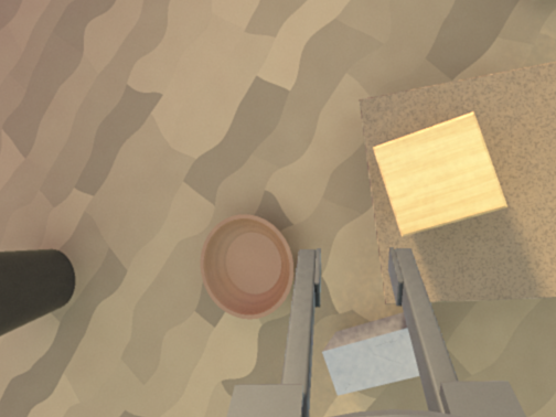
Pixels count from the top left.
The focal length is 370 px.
Prompt: What's nearer the fingertips, the bowl at column 246, row 266 or the block at column 371, row 354?
Response: block

Prompt: left/right + up/down from the tool axis to the cup at column 22, row 288
(Unit: millimeters) Use signs: + is left and up.
Response: (248, -93)

Prompt: Do we move right or left to line up with the block at column 439, row 175?
Response: right

Prompt: How far does the hand have to reach forward to get level with the box at column 528, row 177, in millimeters?
Response: 40

Prompt: Compute the displacement from the fingertips to point column 75, row 34 in the end-effector frame. (Unit: millimeters) Positive means left and up and forward.
Response: (241, 85, 225)

Prompt: is the box at column 528, row 177 on the gripper's right side
True or false?
Response: true

